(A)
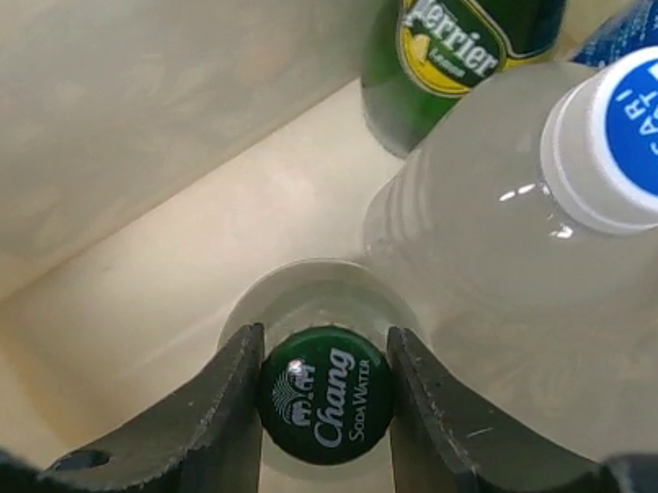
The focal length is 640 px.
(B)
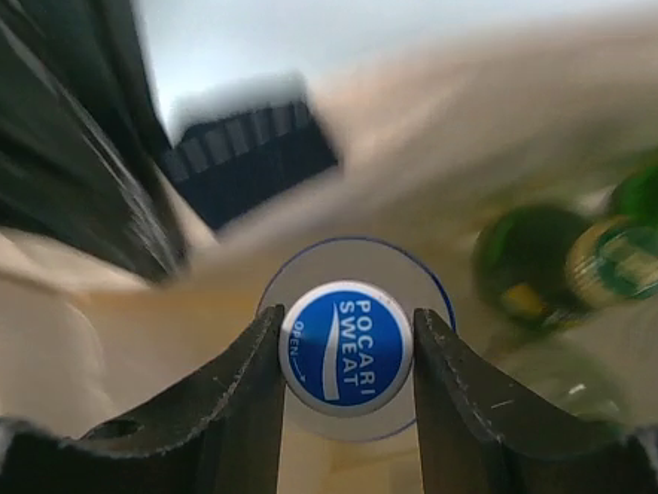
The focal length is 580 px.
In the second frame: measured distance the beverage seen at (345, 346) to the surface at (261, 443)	3 centimeters
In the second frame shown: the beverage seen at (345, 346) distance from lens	12 centimeters
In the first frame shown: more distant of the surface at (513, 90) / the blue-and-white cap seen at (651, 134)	the surface at (513, 90)
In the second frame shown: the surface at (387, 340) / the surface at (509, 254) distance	14 centimeters
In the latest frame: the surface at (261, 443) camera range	10 centimeters
